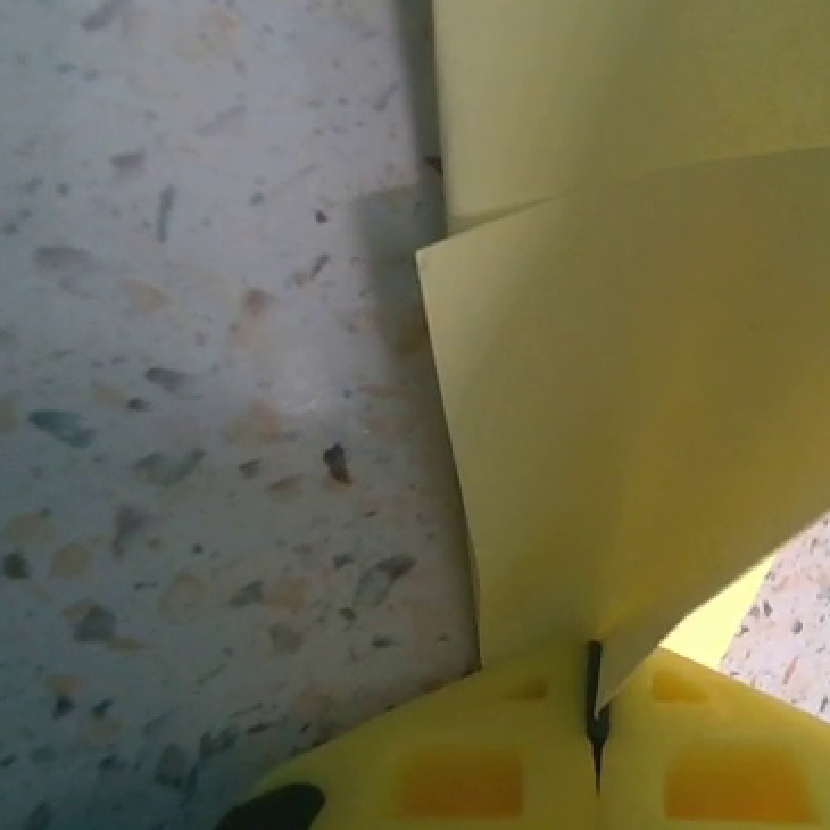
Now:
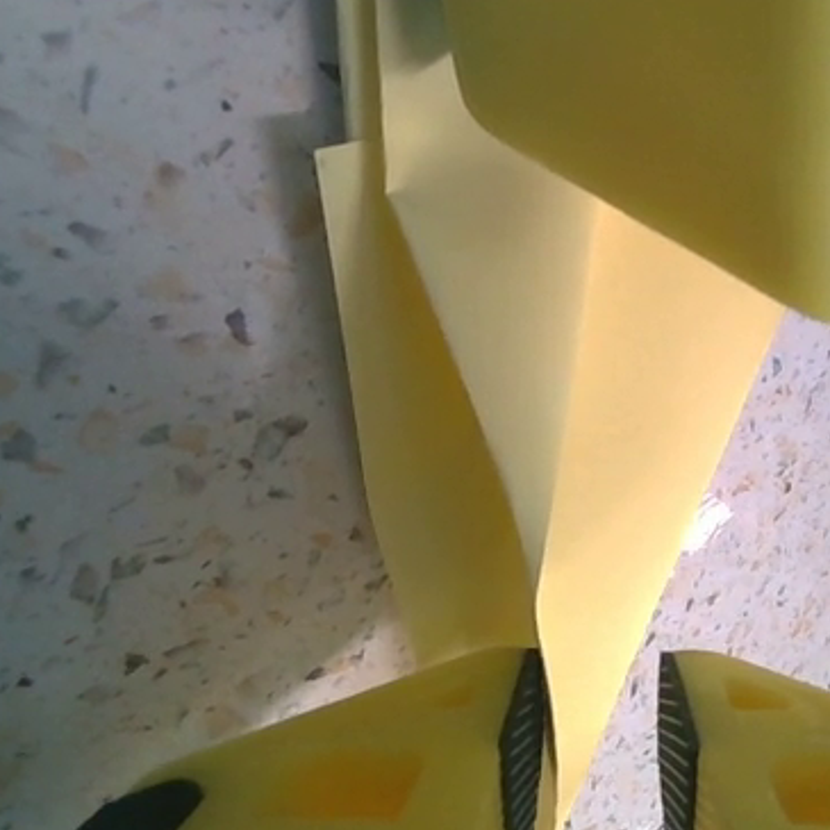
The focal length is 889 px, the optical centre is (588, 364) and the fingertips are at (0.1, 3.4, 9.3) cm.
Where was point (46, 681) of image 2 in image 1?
out of view
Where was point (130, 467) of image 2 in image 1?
[220, 632]
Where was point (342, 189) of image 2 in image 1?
[447, 286]
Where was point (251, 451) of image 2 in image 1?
[353, 599]
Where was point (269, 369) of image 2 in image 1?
[372, 507]
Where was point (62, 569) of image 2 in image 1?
[146, 753]
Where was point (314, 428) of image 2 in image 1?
[423, 565]
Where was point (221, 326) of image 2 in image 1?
[319, 465]
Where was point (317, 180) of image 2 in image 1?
[419, 285]
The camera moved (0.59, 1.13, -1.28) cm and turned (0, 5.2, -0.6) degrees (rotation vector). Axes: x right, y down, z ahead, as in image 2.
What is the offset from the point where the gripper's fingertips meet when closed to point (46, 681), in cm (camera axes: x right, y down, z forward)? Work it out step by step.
Match in image 1: out of view, so can't triangulate
Estimated depth ≈ 7.7 cm
Right of the camera = (x - centre x) · depth / focal length = (46 - 588) · 7.7 / 889 = -4.7 cm
Down from the camera = (y - centre y) · depth / focal length = (681 - 364) · 7.7 / 889 = 2.7 cm
From the fingertips = (right, down, depth) - fingertips = (-4.7, 2.7, 7.7) - (0.1, 3.4, 9.3) = (-4.8, -0.7, -1.6) cm
Between the fingers? maybe
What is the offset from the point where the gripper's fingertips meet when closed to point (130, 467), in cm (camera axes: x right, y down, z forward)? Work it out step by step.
Match in image 1: (220, 632)
Lens distortion: small
Without the rotation = (220, 632) rotated by (0, -5.2, 0.6) degrees = (119, 639)
Parallax in y = 639 - 467 = 172 px
Pixels from centre = 639 - 364 = 275 px
Depth = (focal length · move down - pixels from centre · move ahead) / parallax = (889 · 1.13 - 275 · (-1.28)) / 172 = (1004.57 - (-352)) / 172 = 1356.57 / 172 = 7.9 cm
Right of the camera = (x - centre x) · depth / focal length = (130 - 588) · 7.9 / 889 = -4.1 cm
Down from the camera = (y - centre y) · depth / focal length = (467 - 364) · 7.9 / 889 = 0.9 cm
From the fingertips = (right, down, depth) - fingertips = (-4.1, 0.9, 7.9) - (0.1, 3.4, 9.3) = (-4.2, -2.5, -1.4) cm
Between the fingers? no
